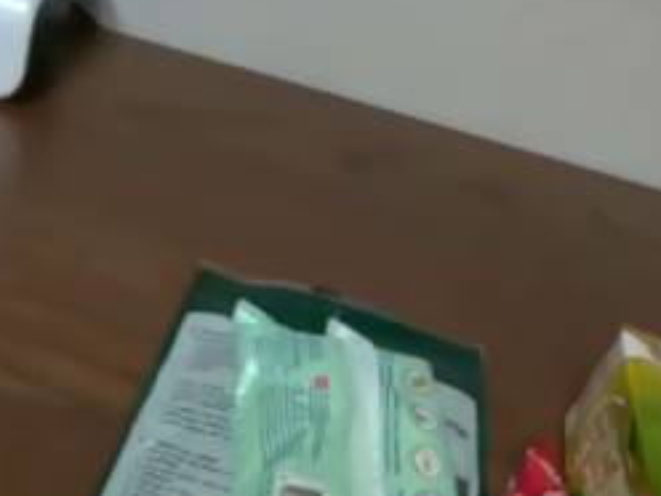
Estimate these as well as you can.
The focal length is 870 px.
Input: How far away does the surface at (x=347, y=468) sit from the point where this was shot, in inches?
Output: Around 11.1 inches.
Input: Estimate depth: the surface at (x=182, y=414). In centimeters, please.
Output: Roughly 32.0 centimeters.
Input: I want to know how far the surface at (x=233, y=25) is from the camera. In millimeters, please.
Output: Its depth is about 601 millimeters.
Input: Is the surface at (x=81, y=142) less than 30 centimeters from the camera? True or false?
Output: False.
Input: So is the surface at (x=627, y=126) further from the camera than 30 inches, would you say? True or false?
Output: False.
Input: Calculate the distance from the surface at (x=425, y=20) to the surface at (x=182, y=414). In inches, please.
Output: Somewhere around 14.2 inches.
